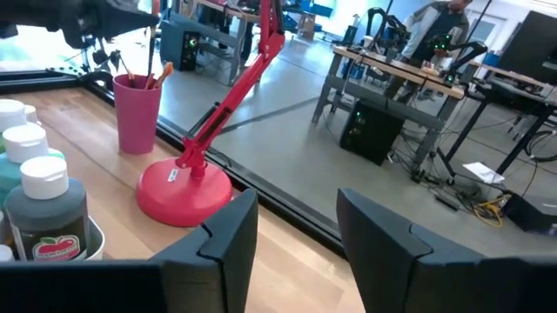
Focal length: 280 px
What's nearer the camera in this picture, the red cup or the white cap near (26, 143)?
I'd say the white cap.
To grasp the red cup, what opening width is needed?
6.5 centimeters, roughly.
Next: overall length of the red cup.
That's around 14.0 centimeters.
